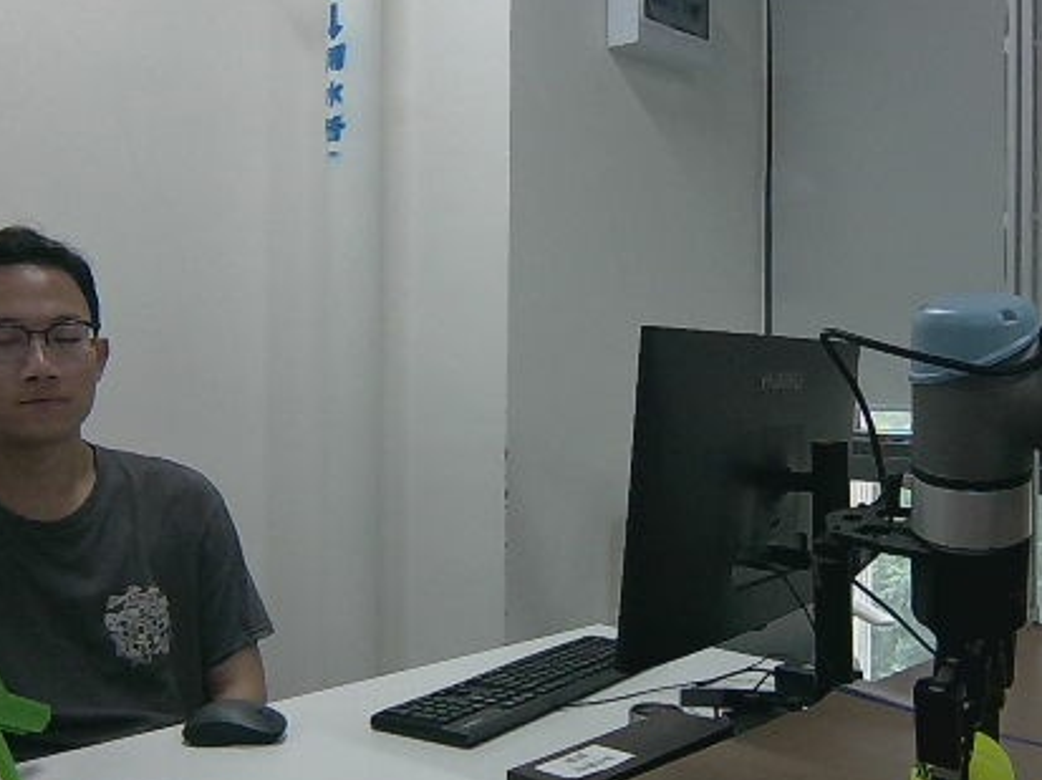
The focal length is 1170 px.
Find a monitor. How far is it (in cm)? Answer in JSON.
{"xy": [732, 498], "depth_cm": 120.2}
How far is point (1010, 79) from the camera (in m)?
1.419
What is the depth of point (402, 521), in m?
2.636
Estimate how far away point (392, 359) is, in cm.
265.4
